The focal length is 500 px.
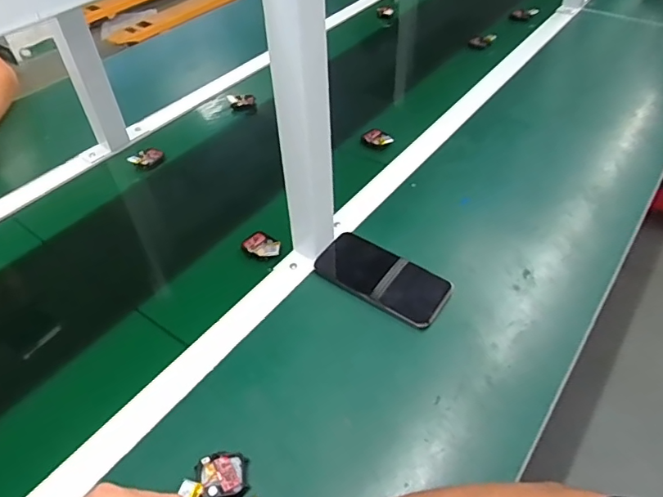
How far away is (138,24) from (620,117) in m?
2.213

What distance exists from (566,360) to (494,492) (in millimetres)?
210

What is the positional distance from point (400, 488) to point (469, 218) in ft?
1.169

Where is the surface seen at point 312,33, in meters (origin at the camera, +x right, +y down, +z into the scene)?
(-0.017, -0.190, 0.431)

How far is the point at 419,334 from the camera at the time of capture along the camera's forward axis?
1.807 ft

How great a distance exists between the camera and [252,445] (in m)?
0.471

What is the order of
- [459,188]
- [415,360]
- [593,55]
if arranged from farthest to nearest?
[593,55] → [459,188] → [415,360]

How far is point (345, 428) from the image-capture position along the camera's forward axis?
0.481 meters

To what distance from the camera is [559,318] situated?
566mm

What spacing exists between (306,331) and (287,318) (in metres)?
0.027

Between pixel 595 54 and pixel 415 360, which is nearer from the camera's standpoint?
pixel 415 360

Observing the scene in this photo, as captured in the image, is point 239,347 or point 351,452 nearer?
point 351,452

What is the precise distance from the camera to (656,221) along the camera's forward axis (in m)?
1.379

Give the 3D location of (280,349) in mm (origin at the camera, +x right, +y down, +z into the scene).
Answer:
(-55, 107, 533)

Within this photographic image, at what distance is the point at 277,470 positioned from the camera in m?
0.459

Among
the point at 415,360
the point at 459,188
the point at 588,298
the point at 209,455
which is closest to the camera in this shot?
the point at 209,455

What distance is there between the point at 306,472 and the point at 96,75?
62.2 cm

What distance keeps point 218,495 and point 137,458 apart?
0.095m

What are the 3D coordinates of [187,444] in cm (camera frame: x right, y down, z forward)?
(-13.8, 18.7, 47.8)

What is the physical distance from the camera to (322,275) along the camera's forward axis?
0.606m

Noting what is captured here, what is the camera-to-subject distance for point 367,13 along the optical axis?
1.113m

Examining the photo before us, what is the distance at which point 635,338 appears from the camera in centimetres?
129.8
